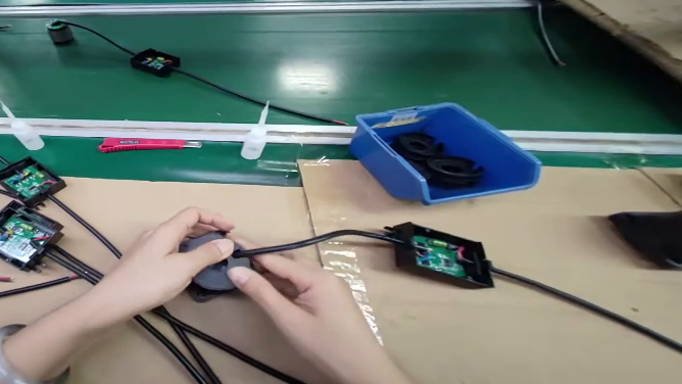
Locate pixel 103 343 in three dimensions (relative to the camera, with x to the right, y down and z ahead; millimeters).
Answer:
(-177, 173, 236)

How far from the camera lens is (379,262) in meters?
0.38

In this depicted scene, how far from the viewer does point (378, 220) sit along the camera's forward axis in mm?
413

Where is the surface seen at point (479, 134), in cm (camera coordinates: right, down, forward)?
(12.8, -8.4, 45.6)

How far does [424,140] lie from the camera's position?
48.7cm

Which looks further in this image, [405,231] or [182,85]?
[182,85]

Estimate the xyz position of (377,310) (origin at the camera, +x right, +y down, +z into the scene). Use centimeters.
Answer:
(2.3, 13.3, 35.4)

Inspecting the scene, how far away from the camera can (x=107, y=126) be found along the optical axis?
346 mm

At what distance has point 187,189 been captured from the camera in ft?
1.15

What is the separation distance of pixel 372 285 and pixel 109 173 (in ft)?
0.99

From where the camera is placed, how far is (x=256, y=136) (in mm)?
368

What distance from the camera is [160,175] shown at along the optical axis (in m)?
0.34

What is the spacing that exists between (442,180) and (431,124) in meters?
0.11

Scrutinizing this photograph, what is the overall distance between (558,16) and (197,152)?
720mm

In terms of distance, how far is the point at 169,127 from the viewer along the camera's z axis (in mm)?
376

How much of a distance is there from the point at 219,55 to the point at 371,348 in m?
1.21

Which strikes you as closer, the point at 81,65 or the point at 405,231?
the point at 405,231

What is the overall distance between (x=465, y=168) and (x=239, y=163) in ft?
0.77

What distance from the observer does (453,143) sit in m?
0.48

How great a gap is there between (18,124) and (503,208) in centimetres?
54.4
